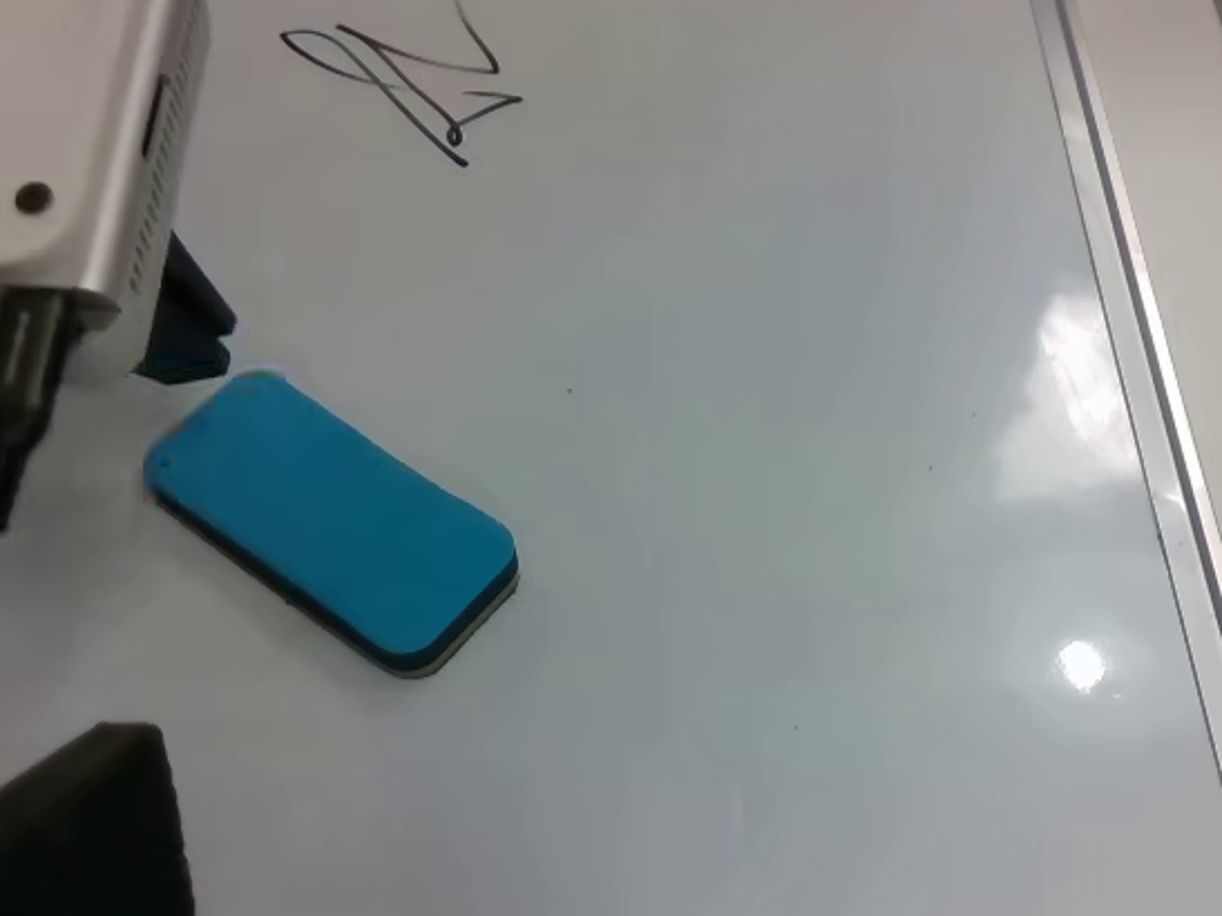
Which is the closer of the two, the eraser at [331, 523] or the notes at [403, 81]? the eraser
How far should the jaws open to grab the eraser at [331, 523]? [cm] 5.2 cm
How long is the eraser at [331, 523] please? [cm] 11.2 cm
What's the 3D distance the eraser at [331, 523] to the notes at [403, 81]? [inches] 8.8 in
